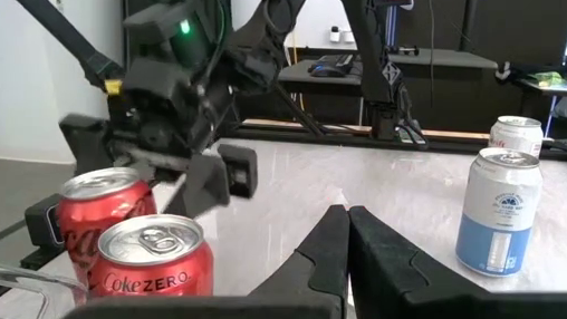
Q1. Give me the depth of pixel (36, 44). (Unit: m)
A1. 2.717

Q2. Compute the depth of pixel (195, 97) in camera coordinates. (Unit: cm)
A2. 34.4

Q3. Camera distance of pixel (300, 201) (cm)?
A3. 52.0

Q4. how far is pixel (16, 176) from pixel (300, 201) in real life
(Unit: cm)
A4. 305.6

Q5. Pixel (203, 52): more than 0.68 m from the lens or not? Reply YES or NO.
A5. NO

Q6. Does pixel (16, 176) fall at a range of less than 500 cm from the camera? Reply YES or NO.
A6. YES

